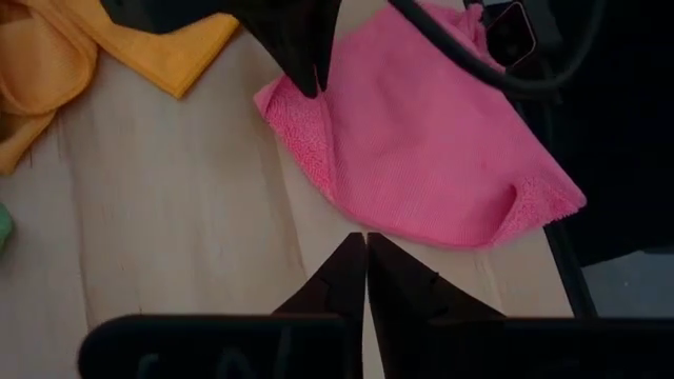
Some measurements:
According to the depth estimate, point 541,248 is 272mm from the camera.
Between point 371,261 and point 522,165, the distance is 230mm.
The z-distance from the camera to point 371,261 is 90mm.
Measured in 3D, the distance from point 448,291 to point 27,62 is 284mm.
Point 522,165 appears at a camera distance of 270mm.
